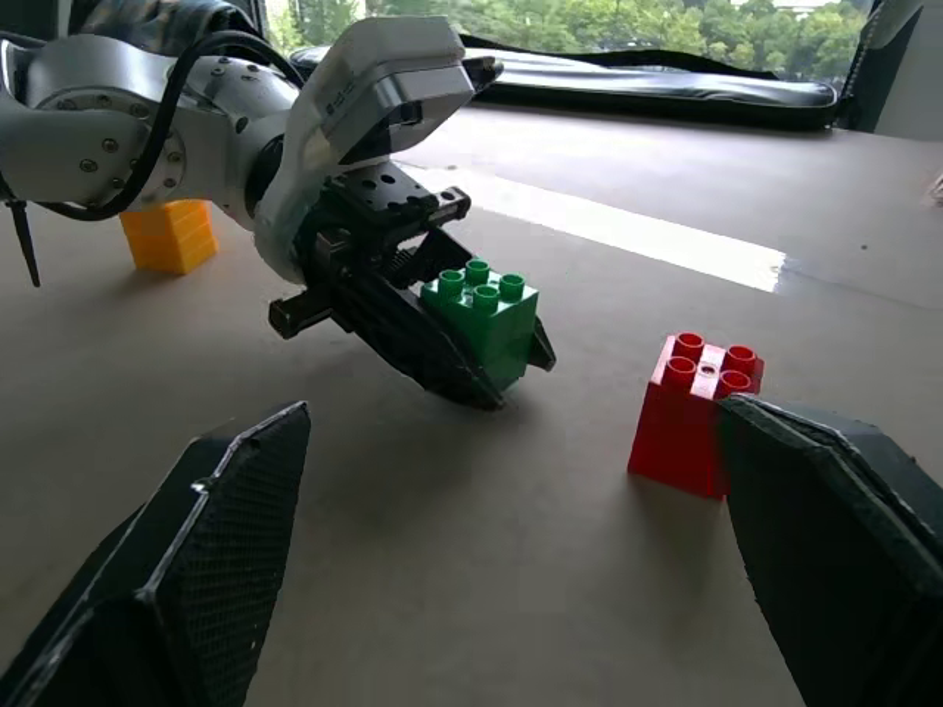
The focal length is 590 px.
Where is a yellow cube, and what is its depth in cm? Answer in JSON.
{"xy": [168, 234], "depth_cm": 30.0}
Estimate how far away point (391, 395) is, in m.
0.226
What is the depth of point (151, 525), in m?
0.063
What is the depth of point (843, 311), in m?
0.283
